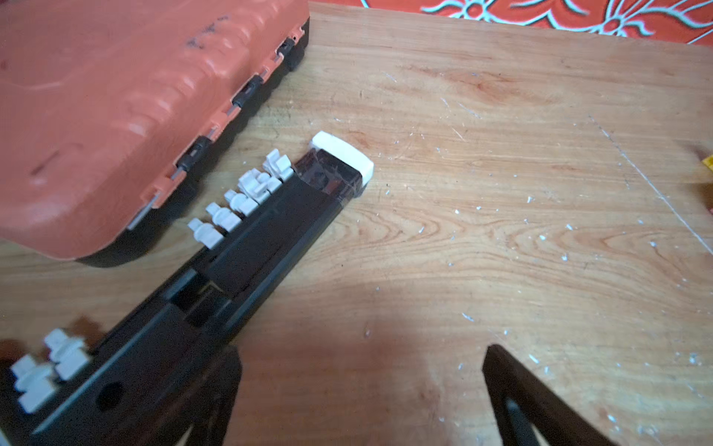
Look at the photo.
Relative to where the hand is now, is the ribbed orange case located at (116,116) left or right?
I'd say left.
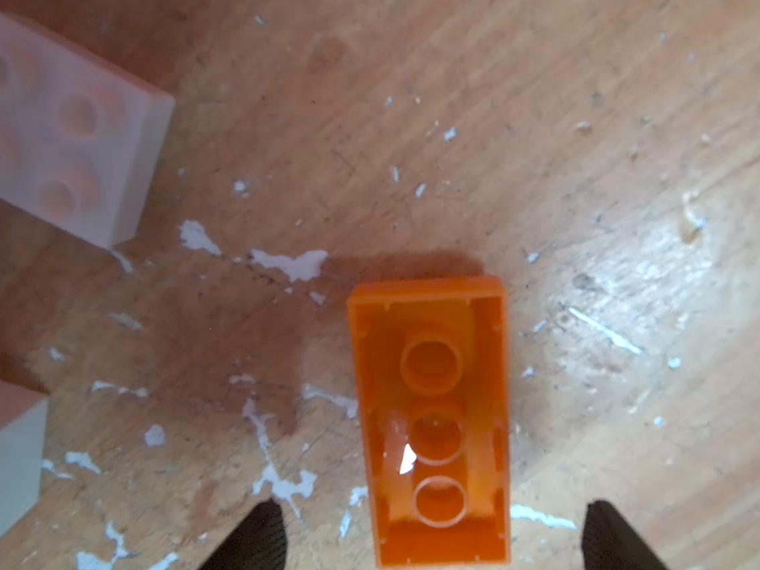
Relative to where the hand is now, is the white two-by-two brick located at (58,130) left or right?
I'd say left.
